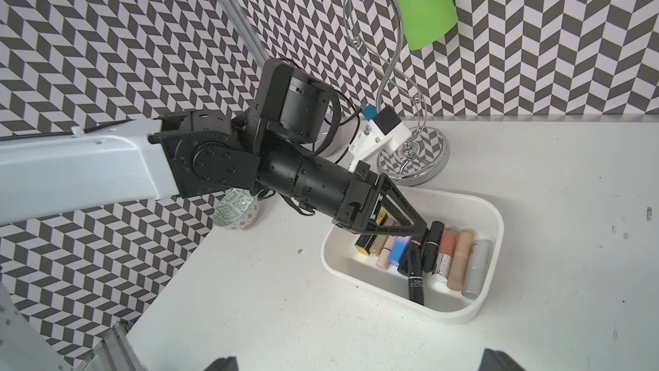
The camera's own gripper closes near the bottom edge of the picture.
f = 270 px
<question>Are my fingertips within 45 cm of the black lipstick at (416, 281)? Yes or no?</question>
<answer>Yes</answer>
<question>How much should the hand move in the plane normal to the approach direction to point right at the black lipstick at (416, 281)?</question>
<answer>10.0 cm to the right / 16.0 cm down</answer>
